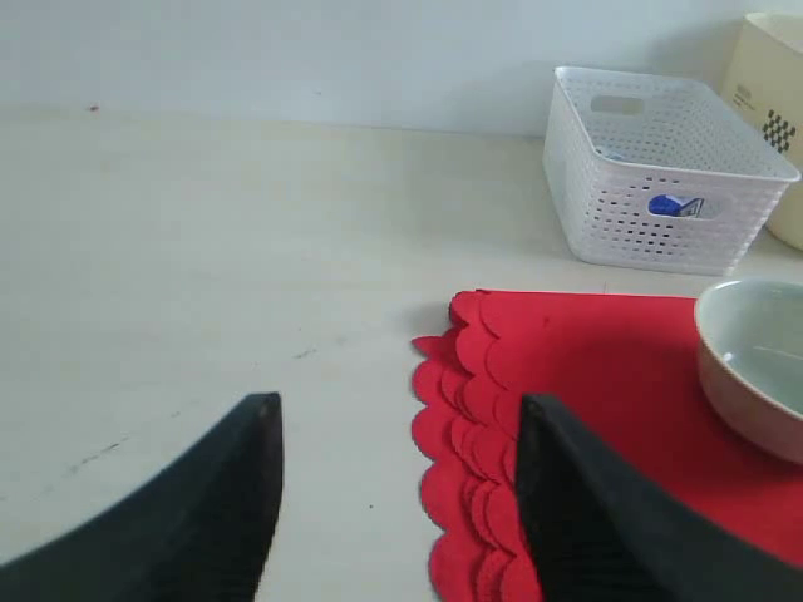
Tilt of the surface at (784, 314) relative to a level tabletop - 68°
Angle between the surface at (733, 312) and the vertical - 20°
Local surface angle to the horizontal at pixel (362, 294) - 0°
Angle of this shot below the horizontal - 39°
